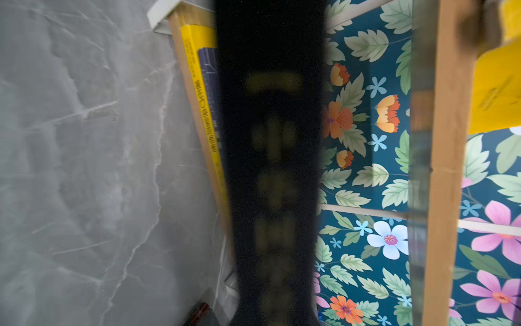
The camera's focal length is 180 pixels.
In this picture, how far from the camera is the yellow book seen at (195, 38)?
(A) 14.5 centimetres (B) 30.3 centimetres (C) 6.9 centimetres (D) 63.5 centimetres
(A)
